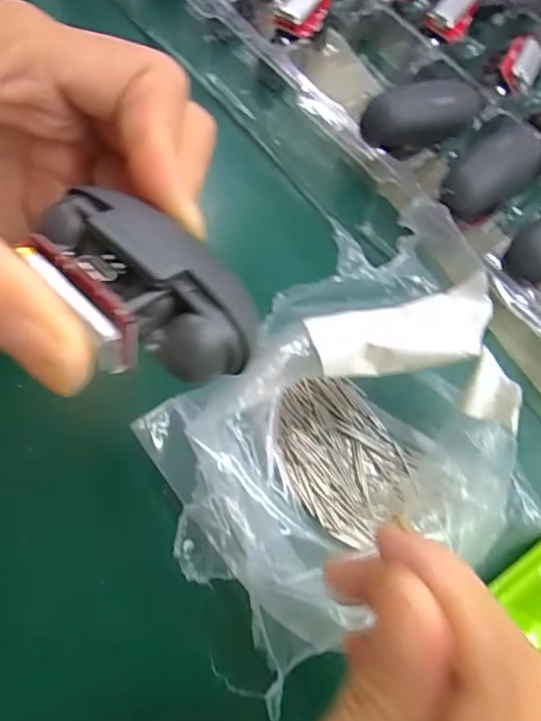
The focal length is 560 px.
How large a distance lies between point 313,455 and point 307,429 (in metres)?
0.011

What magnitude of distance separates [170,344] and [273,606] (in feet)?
0.362

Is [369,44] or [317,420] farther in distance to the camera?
[369,44]

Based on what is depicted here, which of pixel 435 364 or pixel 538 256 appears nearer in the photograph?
pixel 435 364

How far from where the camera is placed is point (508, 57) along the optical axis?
291 mm

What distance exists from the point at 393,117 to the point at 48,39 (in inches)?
6.33

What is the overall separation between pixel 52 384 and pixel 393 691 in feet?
0.304

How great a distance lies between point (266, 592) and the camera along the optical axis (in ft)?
0.625

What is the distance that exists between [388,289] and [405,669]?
5.25 inches

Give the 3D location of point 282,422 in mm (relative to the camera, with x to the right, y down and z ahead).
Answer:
(5, 25, 229)

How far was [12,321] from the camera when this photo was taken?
119 millimetres

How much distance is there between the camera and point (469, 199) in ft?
0.797

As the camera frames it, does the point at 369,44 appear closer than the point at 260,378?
No

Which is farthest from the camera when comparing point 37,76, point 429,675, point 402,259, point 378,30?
point 378,30

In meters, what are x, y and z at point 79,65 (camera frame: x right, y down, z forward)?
(-0.047, -0.073, 0.139)

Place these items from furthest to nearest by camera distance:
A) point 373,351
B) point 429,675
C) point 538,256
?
point 538,256, point 373,351, point 429,675

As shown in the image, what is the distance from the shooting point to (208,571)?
194 millimetres

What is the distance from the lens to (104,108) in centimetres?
14.8

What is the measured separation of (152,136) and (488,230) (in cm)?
19.3

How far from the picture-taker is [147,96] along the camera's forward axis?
0.142m

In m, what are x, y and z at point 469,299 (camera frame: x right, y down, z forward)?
(0.071, -0.022, 0.200)

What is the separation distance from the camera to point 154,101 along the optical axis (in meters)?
0.142

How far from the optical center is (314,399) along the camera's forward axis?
0.234 m
